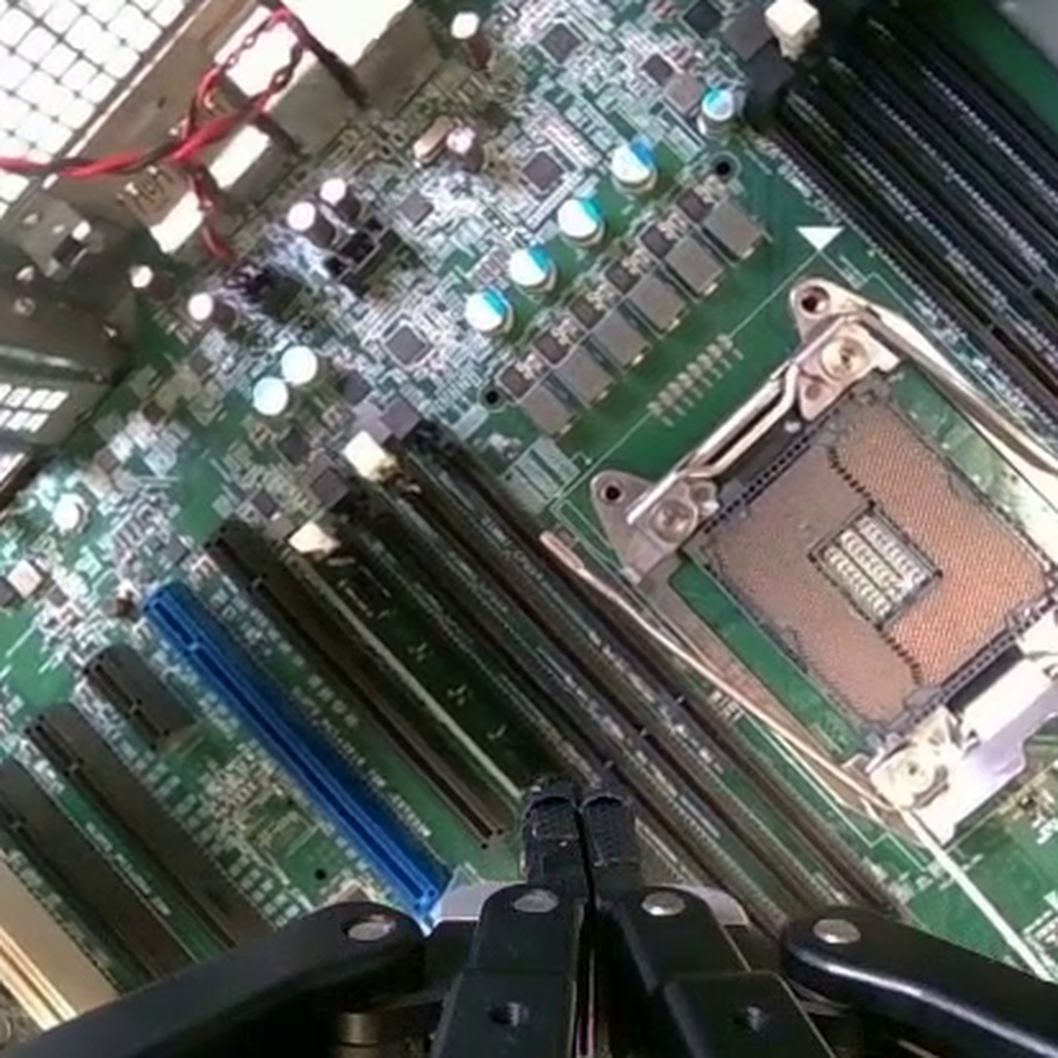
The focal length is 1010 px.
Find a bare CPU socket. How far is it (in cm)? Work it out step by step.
Location: (882, 559)
Edges: (777, 459), (977, 671)
Size in the image = sqrt((977 - 777)**2 + (671 - 459)**2) = 291 px
Real size ~ 5.8 cm
Distance from the camera = focal length * real size / size in the image = 1010 * 5.8 / 291 = 20.1 cm
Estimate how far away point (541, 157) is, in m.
0.210
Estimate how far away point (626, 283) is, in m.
0.208
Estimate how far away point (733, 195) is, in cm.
20.4
